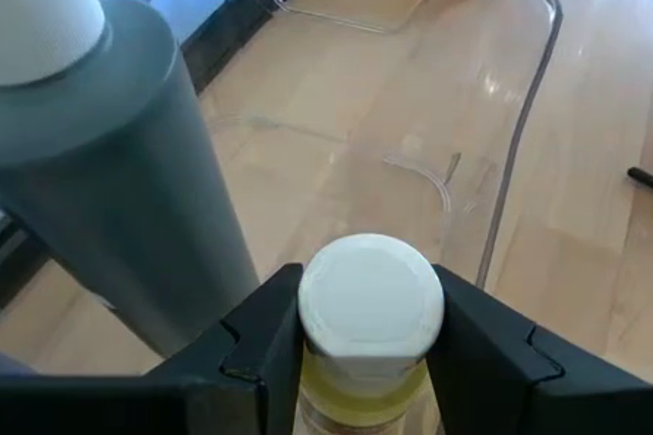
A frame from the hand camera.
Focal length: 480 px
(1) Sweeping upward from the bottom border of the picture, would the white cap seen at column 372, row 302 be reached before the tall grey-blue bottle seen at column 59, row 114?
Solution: yes
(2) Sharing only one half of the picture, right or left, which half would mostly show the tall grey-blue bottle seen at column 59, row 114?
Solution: left
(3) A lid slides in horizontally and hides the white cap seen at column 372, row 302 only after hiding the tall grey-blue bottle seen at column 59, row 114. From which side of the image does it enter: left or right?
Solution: left
